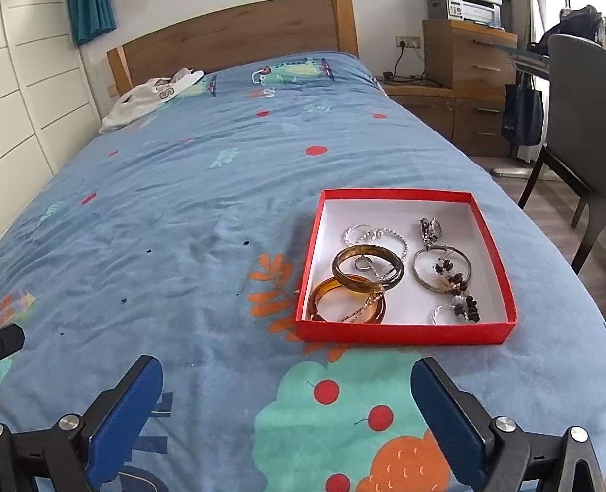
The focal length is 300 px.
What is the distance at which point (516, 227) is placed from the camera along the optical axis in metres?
0.358

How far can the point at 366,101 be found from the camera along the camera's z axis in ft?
3.045

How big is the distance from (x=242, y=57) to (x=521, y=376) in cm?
194.6

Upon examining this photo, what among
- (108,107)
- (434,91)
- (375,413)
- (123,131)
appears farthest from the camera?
(108,107)

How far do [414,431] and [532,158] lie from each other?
2002 millimetres

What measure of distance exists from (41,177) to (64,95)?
2.053ft

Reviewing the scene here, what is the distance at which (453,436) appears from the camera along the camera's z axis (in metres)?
0.068

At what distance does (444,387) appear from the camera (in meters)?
0.081

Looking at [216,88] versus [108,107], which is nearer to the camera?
[216,88]

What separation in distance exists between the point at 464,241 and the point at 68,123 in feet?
7.032

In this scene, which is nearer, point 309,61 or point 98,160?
point 98,160

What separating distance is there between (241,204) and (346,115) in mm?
495

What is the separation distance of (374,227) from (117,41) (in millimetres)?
2171

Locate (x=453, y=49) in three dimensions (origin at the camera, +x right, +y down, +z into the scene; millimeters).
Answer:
(829, -1089, 1254)

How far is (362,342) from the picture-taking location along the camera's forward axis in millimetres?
259

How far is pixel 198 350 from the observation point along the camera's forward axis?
0.274m

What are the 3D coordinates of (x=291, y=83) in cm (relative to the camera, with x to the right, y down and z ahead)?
(-4.4, -74.7, 125.4)

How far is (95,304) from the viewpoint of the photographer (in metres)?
0.343

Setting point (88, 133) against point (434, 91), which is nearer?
point (434, 91)

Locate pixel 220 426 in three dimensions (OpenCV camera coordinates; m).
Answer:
(-0.068, 0.151, 0.216)

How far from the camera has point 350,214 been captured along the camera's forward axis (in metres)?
0.409

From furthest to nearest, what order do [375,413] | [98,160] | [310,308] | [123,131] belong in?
1. [123,131]
2. [98,160]
3. [310,308]
4. [375,413]

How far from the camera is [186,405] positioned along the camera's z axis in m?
0.233
